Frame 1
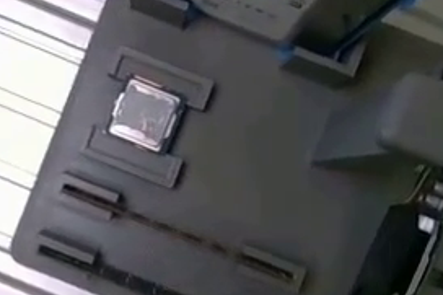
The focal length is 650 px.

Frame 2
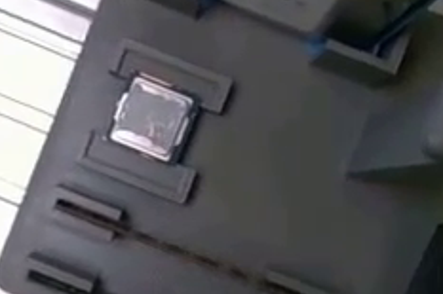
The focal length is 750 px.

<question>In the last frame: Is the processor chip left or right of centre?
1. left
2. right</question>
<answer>1.</answer>
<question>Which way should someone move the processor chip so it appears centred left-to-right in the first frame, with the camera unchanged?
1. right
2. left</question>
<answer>1.</answer>
